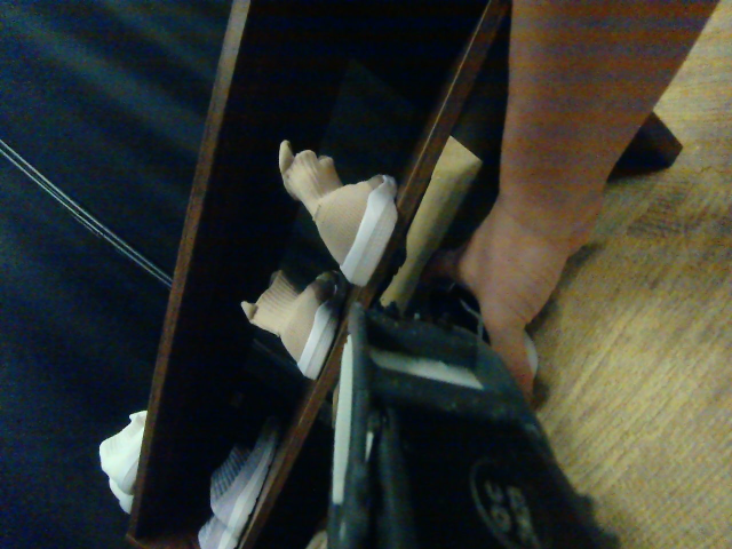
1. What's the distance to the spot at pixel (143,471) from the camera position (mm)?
Roughly 302 millimetres.
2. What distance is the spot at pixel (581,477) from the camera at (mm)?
Roughly 137 millimetres.
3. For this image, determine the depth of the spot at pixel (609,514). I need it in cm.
Roughly 11.9 centimetres.
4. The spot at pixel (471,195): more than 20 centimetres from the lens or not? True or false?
True.
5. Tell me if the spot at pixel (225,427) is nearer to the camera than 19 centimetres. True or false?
False.
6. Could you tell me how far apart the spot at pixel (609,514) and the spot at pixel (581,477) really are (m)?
Roughly 0.018 metres.
